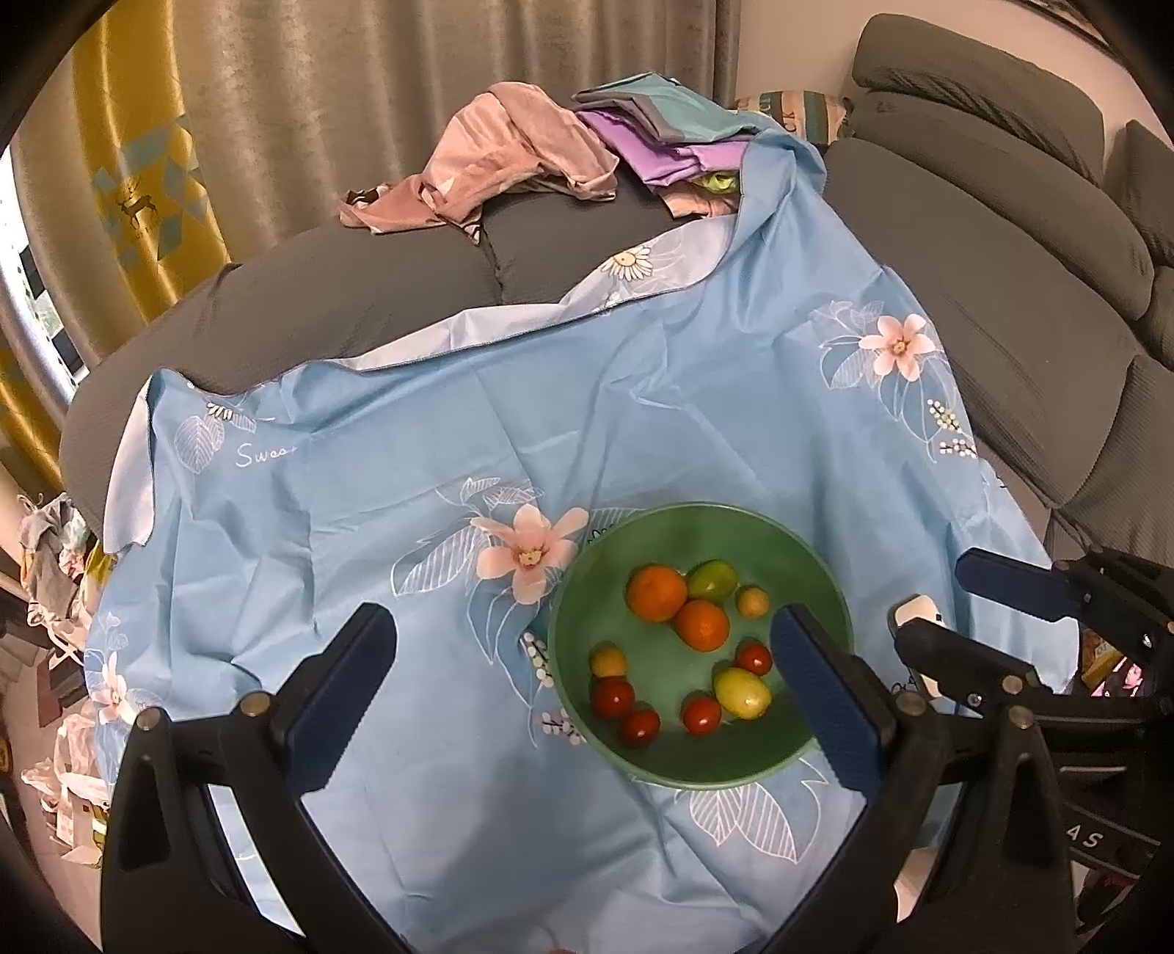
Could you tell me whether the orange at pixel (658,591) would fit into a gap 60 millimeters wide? Yes.
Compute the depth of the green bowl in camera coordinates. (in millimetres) 343 millimeters.
